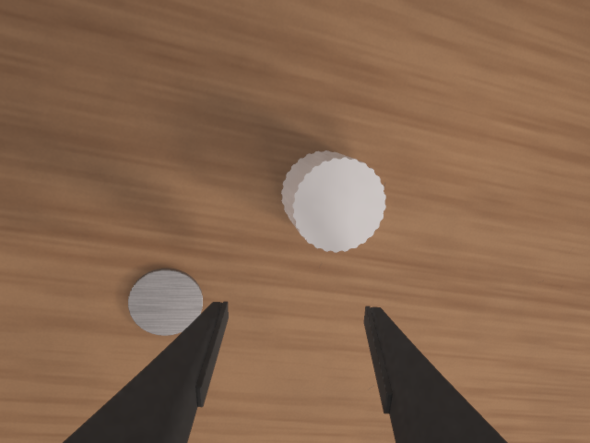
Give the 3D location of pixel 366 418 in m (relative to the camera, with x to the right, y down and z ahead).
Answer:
(0.028, 0.078, 0.163)

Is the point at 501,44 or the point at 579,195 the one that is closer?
the point at 501,44

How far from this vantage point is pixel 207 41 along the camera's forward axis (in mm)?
116

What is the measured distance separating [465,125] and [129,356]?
0.446 ft

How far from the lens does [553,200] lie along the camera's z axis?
0.153 metres

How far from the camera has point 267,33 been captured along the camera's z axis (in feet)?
0.388

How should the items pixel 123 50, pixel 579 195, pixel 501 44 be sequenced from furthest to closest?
pixel 579 195
pixel 501 44
pixel 123 50

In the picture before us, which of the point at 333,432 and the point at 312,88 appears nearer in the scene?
the point at 312,88

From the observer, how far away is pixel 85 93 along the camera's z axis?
0.371 ft

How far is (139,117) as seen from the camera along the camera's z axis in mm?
117

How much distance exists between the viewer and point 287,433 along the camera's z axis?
0.515ft

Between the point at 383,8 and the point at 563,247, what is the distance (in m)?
0.114

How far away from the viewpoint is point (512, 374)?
0.172 m

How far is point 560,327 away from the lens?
170mm

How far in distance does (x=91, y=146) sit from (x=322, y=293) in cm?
8.6

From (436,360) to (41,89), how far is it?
16.2cm

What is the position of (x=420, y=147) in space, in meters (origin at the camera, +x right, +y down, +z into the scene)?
(0.042, -0.025, 0.137)
